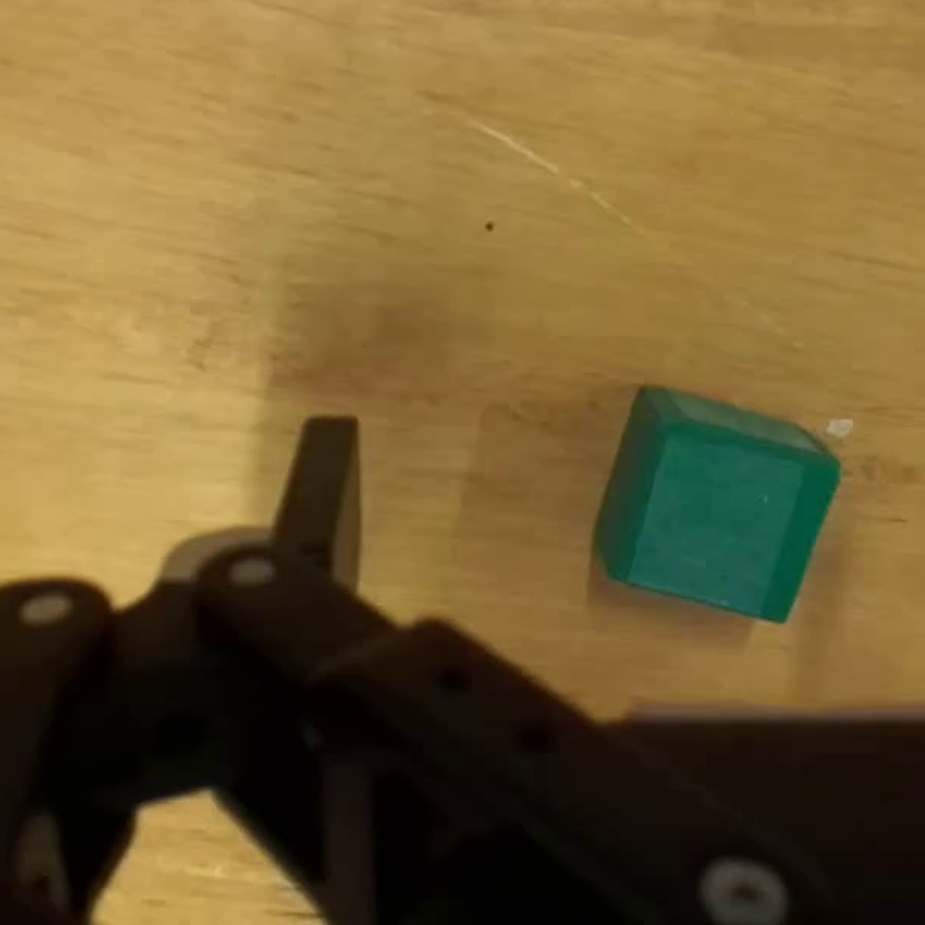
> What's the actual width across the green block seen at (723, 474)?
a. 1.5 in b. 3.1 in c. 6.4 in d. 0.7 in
a. 1.5 in
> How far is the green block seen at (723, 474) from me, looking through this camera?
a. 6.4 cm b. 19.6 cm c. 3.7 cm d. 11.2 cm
b. 19.6 cm
